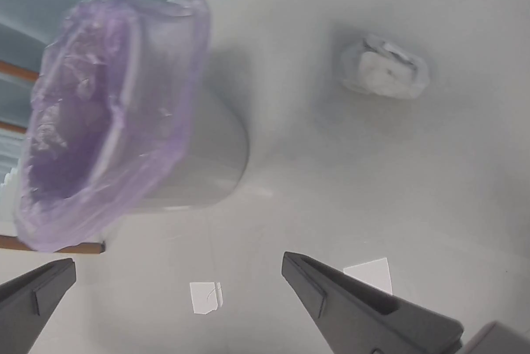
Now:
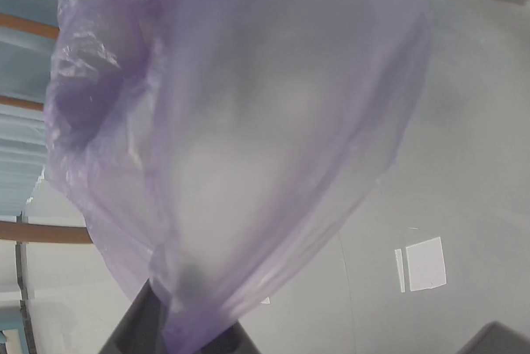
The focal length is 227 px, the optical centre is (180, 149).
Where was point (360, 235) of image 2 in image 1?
[225, 260]
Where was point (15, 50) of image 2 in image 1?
out of view
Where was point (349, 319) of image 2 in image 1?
[219, 317]
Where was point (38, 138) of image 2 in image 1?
[4, 150]
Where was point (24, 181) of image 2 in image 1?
out of view
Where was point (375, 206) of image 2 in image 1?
[235, 241]
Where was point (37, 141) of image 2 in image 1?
[3, 153]
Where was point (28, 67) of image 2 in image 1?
[1, 92]
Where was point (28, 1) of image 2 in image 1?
[5, 41]
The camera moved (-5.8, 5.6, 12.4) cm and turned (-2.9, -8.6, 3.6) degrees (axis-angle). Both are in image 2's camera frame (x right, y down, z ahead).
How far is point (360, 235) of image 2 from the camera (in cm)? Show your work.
Match in image 1: (225, 260)
Lens distortion: too large to triangulate
Estimated depth ≈ 18.4 cm
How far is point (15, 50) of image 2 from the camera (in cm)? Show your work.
Match in image 1: out of view, so can't triangulate
Estimated depth ≈ 52.6 cm
